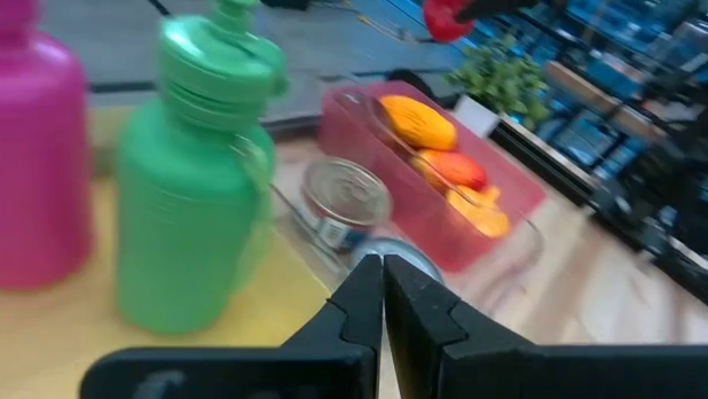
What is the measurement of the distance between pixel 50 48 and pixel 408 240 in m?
0.323

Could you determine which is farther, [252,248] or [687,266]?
[687,266]

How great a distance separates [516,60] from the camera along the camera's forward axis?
1.902ft

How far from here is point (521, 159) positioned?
697 millimetres

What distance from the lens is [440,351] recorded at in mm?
60

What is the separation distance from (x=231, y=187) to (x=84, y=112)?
0.093 m

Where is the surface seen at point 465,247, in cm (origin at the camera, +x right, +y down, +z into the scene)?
(10.8, 4.6, 36.0)

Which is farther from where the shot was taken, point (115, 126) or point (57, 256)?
point (115, 126)

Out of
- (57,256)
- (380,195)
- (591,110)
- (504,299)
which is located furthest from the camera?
(591,110)

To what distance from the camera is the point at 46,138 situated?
168 mm

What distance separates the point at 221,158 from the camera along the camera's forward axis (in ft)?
0.529

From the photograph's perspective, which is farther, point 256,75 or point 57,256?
point 57,256

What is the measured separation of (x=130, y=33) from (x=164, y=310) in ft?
8.156

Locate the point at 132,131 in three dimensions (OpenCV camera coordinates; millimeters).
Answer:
(-95, -29, 157)

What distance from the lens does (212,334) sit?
24.6 centimetres

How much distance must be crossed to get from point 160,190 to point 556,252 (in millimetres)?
507

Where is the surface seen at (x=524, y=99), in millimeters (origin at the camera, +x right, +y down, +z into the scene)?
(266, -157, 582)

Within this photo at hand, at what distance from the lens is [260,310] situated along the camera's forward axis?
27.2 cm

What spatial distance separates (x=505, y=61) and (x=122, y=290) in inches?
23.16

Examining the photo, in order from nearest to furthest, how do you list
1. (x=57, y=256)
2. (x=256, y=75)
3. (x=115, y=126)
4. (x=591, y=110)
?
(x=256, y=75) < (x=57, y=256) < (x=115, y=126) < (x=591, y=110)

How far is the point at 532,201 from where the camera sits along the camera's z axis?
46.1 centimetres

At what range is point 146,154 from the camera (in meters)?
0.153

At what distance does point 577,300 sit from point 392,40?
13.997 feet
